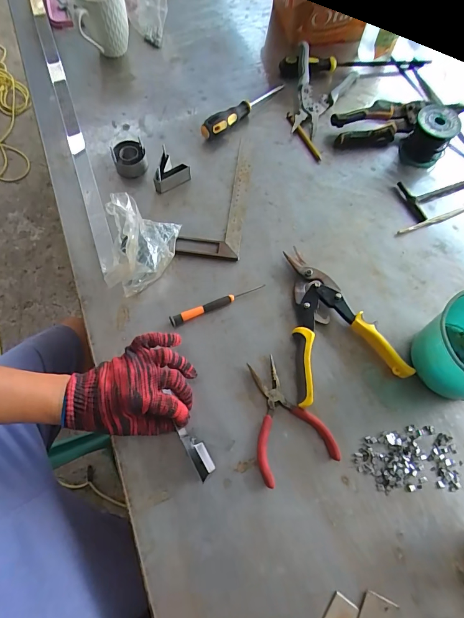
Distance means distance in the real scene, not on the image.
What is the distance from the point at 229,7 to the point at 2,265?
1.151 m

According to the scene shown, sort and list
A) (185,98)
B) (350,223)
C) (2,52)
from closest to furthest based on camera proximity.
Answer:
(350,223) → (185,98) → (2,52)

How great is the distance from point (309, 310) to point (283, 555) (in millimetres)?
300

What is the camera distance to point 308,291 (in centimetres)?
50.0

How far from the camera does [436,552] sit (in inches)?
15.80

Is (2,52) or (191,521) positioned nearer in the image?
(191,521)

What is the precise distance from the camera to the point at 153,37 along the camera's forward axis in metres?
0.716

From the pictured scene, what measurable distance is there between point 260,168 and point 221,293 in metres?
0.239

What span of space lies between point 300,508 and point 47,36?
3.113ft

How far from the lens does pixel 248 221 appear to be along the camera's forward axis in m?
0.554

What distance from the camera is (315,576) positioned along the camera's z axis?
0.386 m

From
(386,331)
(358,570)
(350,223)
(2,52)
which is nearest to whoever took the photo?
(358,570)

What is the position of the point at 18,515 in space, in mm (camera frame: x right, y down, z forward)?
(-245, 237, 398)

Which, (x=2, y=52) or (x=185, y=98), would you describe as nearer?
(x=185, y=98)

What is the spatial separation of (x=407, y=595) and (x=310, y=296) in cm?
36.4

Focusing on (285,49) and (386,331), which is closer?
(386,331)

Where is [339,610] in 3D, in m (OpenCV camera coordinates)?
(0.117, 0.327, 0.376)

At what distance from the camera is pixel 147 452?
0.431 metres

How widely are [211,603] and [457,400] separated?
1.261 ft

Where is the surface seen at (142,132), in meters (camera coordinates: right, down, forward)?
(-0.161, -0.316, 0.621)

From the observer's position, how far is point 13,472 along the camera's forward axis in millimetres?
436

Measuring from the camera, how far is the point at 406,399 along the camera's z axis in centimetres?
46.5

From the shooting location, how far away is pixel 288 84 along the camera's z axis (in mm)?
682
